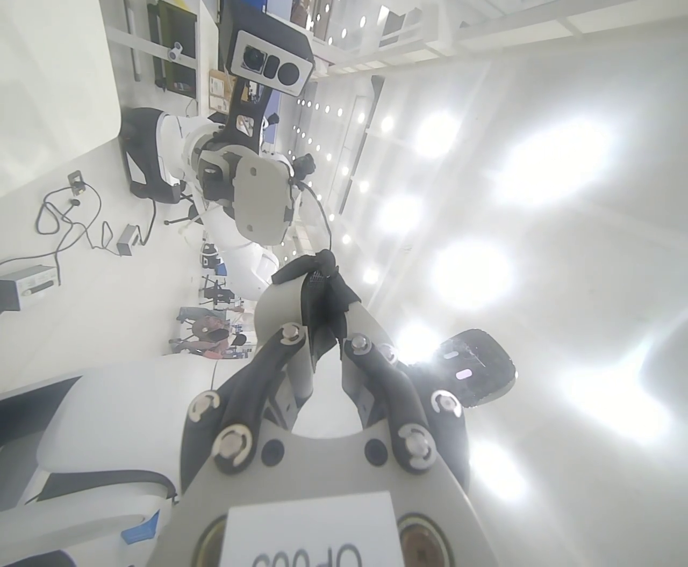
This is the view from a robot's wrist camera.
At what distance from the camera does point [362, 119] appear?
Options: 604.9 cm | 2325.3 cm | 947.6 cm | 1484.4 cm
604.9 cm
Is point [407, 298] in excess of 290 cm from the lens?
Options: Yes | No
Yes
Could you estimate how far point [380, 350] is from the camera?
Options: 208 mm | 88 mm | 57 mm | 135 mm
88 mm
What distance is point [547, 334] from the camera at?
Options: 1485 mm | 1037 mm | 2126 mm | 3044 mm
3044 mm
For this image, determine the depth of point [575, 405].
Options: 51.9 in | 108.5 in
108.5 in
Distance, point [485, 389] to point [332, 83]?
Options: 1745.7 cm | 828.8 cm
828.8 cm
